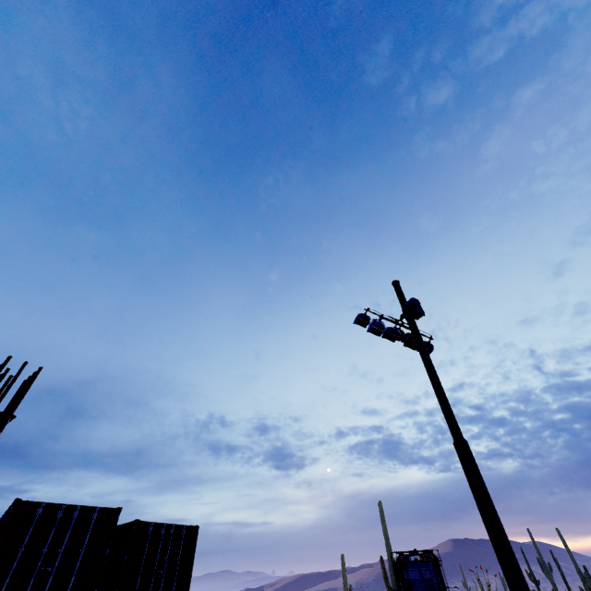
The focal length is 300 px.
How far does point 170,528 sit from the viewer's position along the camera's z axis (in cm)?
1018

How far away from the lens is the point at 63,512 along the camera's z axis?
7.46 meters

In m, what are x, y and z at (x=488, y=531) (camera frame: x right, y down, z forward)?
(3.88, 4.76, 5.96)

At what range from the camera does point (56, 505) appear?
294 inches

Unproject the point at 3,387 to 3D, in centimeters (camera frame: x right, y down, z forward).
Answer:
(-409, 129, 414)

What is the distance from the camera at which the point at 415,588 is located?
12.9 m

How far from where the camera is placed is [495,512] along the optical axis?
19.9 feet

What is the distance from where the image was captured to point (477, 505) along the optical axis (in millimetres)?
6266

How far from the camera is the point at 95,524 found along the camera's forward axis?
7746 mm

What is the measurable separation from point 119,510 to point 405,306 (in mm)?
10487

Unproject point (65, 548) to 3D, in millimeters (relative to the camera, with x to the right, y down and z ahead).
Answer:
(-5571, 6129, 7145)

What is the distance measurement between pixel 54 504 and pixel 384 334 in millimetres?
10065

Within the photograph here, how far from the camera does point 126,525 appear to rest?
9781 mm

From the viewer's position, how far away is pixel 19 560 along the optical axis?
662 cm
